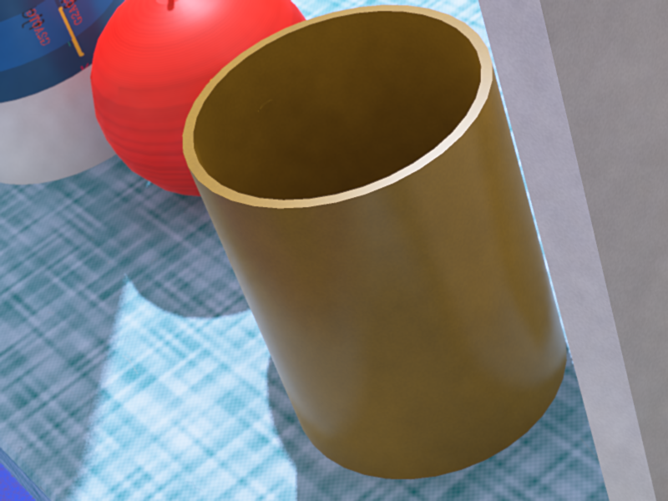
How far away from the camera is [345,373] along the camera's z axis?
17.40 inches

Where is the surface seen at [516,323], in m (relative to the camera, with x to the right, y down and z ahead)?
(0.051, 0.020, 0.448)

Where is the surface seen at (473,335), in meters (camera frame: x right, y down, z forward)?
(0.038, 0.023, 0.437)

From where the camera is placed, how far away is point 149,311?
0.556m

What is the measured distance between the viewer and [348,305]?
42.2cm

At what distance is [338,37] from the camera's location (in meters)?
0.465

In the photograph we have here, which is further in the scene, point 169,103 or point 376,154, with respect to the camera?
point 169,103

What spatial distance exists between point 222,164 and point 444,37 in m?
0.072

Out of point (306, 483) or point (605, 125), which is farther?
point (306, 483)

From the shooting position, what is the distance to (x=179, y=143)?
547 millimetres

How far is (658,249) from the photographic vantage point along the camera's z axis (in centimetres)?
37.3

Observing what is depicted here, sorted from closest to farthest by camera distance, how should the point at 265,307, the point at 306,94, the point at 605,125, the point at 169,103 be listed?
the point at 605,125, the point at 265,307, the point at 306,94, the point at 169,103

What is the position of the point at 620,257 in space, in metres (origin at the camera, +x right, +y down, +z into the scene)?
(0.064, 0.002, 0.362)

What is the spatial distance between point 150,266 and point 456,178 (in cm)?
19.3

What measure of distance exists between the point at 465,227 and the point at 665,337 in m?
0.061

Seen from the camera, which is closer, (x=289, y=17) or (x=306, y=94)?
(x=306, y=94)

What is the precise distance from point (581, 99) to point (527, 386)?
5.80 inches

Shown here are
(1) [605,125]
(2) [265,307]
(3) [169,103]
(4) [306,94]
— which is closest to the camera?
(1) [605,125]

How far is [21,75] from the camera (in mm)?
599

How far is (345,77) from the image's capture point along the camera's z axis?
474mm

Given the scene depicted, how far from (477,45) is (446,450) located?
0.378 ft

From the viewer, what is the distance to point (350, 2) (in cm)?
66.7

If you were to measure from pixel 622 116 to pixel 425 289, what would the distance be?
0.307 feet
